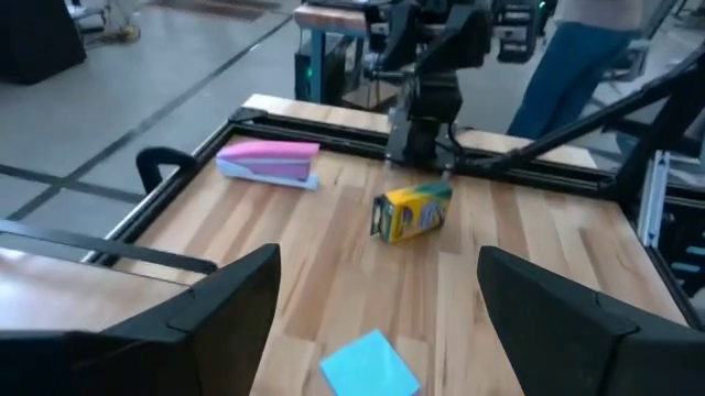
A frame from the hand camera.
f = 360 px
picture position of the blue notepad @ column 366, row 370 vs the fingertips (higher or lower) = lower
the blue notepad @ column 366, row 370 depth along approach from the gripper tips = 18.9 centimeters
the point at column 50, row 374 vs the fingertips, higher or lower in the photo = lower
